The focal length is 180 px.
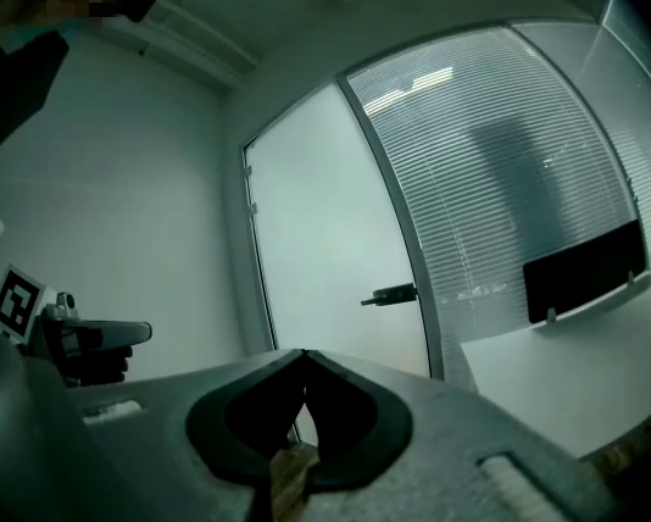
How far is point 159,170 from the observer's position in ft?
2.97

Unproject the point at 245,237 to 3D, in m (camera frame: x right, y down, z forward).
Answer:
(-0.548, -0.164, 1.177)

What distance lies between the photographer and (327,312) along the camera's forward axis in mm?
919

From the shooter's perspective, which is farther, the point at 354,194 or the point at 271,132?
the point at 271,132

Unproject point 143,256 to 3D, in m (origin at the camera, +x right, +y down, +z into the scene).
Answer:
(-1.058, -0.018, 0.772)

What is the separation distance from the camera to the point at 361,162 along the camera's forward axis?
2.732 ft

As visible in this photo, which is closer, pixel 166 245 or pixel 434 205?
pixel 434 205

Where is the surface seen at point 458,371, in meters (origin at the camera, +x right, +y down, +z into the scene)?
(0.565, 0.457, 0.621)

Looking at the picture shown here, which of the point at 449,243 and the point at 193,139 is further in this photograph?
the point at 193,139

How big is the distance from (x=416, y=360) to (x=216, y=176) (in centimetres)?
184.0

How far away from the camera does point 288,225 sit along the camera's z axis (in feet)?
3.40

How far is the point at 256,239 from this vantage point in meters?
1.16

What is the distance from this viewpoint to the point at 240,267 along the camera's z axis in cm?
119.8

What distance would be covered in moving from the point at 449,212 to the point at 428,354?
1.939ft

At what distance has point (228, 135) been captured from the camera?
1345 mm

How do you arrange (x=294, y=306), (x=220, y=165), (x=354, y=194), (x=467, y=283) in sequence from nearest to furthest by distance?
(x=467, y=283), (x=354, y=194), (x=294, y=306), (x=220, y=165)

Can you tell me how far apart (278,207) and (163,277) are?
2.731 feet

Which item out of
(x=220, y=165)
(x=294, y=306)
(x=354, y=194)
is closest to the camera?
(x=354, y=194)

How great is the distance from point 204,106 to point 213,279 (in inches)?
70.04

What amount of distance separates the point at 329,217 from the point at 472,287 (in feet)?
2.31

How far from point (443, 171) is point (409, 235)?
32.0cm

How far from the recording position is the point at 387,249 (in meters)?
0.79

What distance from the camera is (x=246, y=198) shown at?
118.6cm
